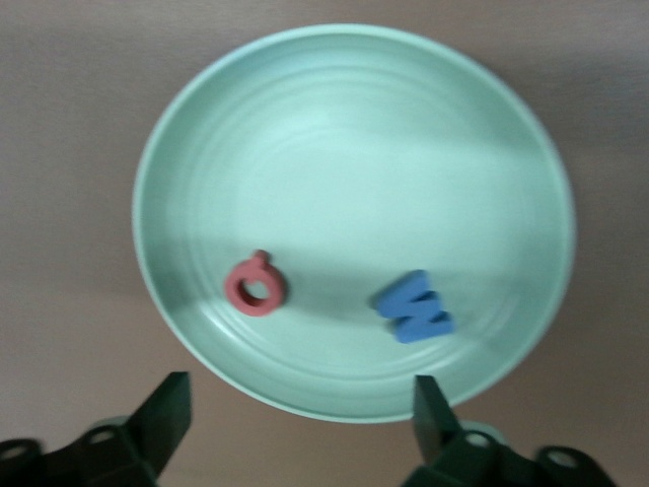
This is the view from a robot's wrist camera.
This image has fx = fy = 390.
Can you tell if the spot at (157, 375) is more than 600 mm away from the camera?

no

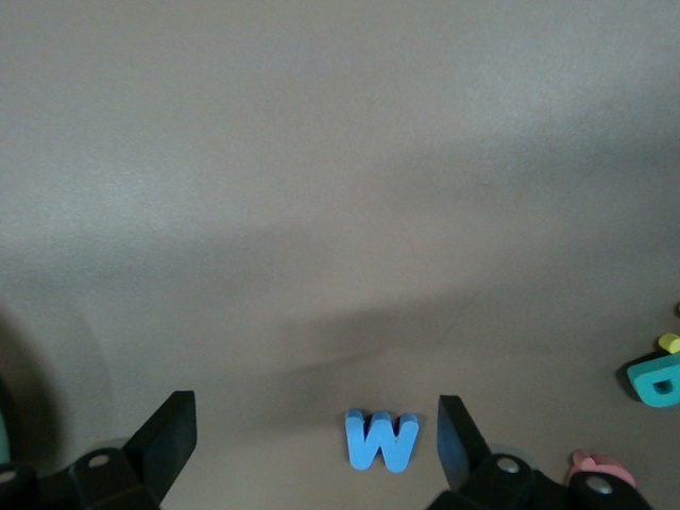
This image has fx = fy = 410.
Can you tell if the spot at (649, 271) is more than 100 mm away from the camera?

yes

